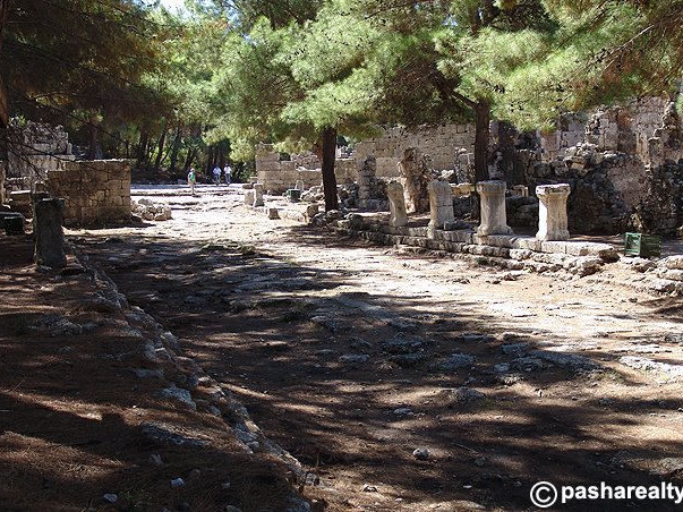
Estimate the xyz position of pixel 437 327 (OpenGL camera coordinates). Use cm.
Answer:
(107, -80, -882)

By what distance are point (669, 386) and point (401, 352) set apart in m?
2.57

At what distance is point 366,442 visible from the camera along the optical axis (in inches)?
208

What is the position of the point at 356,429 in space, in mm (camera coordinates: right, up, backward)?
(103, -1218, -5550)

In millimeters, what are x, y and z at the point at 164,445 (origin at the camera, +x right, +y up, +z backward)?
(-890, -955, -4004)

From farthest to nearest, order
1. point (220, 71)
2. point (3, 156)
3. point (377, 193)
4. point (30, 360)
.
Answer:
point (377, 193) > point (220, 71) > point (3, 156) > point (30, 360)

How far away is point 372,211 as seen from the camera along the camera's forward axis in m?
25.4

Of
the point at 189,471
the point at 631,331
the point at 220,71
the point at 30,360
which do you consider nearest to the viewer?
the point at 189,471

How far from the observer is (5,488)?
10.5 ft

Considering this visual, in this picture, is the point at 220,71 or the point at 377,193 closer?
the point at 220,71

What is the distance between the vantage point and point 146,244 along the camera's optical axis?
18618mm

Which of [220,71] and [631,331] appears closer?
[631,331]

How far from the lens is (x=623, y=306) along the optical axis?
10.1m

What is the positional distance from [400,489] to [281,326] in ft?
16.2

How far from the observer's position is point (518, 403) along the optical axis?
19.6ft

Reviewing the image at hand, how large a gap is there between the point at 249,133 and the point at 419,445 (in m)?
18.2

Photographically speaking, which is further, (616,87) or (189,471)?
(616,87)

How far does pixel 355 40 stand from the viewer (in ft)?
54.8

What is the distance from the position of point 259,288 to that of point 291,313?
7.59 feet

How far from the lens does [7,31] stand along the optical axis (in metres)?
14.8

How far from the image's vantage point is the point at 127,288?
482 inches

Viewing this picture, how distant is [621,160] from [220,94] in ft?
33.2

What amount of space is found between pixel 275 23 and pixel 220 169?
3416 cm
